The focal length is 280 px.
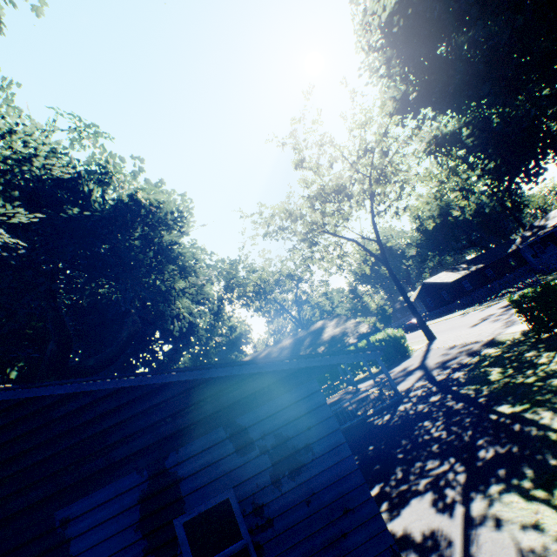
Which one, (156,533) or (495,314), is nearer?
(156,533)

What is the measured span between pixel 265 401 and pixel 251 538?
2030 mm

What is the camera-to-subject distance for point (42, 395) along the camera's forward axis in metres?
5.09

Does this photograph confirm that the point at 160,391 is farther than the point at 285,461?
Yes

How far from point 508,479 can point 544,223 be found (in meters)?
48.2

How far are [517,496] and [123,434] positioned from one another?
747 cm

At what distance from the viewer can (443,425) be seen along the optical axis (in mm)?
9562

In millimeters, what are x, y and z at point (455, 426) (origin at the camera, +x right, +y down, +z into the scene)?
(5783, 4817, 9094)

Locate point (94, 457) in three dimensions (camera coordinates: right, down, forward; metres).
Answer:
(-3.17, 3.08, 4.80)

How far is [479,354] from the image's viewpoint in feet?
51.0

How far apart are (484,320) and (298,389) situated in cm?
2633

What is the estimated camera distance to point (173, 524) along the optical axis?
14.8ft

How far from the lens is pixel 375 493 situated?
766 cm

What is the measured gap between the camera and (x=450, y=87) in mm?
20453

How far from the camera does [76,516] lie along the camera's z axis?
4.52 m

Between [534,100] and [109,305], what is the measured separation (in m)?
34.9

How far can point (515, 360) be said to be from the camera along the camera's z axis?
12055 millimetres

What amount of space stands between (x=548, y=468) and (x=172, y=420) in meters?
7.49

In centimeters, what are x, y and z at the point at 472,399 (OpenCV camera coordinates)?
(727, 453, 1046)

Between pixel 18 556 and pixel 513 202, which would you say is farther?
pixel 513 202

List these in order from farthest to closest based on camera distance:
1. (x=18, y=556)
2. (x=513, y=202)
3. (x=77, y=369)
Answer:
1. (x=513, y=202)
2. (x=77, y=369)
3. (x=18, y=556)

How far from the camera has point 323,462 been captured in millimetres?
4855

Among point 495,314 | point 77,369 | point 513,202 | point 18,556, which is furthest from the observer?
point 513,202
